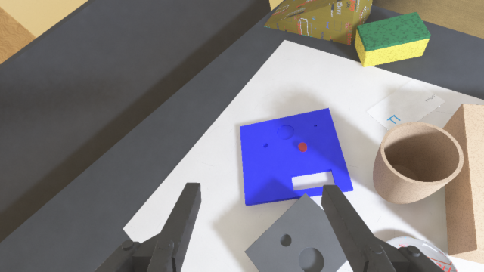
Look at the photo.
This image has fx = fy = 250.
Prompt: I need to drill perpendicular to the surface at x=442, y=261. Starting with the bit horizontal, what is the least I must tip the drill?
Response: roughly 46 deg

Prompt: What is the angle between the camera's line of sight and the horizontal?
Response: roughly 56 deg

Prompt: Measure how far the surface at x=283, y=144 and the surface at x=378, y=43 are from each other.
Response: roughly 8 inches

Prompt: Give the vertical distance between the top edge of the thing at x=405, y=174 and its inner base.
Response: roughly 3 inches

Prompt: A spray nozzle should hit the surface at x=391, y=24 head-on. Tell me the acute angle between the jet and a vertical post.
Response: roughly 0 deg

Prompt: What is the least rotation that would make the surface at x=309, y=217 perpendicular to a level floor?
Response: roughly 90 deg

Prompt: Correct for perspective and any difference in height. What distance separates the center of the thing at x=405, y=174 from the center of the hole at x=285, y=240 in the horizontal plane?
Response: roughly 6 inches

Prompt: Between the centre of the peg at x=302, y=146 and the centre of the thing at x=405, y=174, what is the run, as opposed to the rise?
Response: roughly 5 inches

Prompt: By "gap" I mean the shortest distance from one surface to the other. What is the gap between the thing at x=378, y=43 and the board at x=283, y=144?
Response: roughly 4 inches

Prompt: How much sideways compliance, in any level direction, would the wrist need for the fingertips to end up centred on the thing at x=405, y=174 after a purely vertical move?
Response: roughly 6 inches

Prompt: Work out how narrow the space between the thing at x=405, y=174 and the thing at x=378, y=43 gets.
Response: roughly 7 inches

